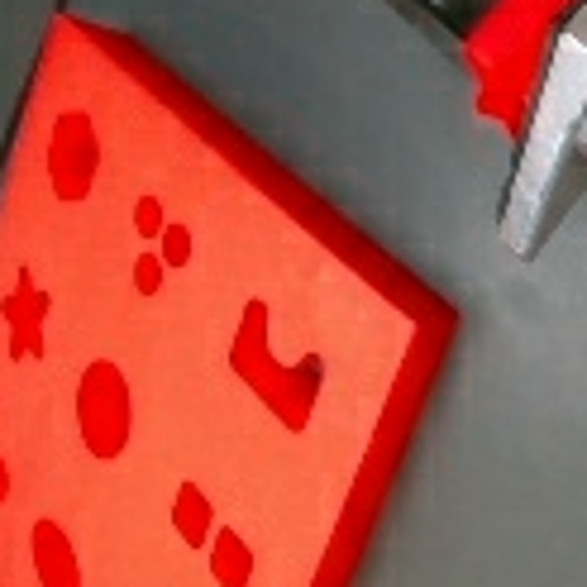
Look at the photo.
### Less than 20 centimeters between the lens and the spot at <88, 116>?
No

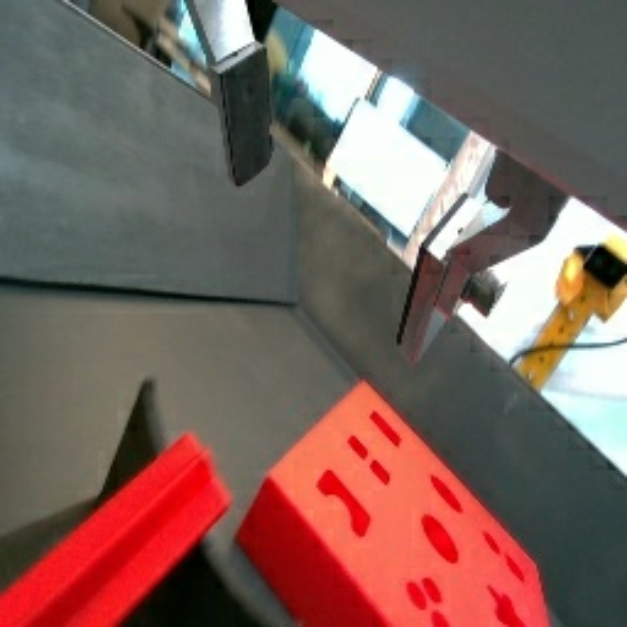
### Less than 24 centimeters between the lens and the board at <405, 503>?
No

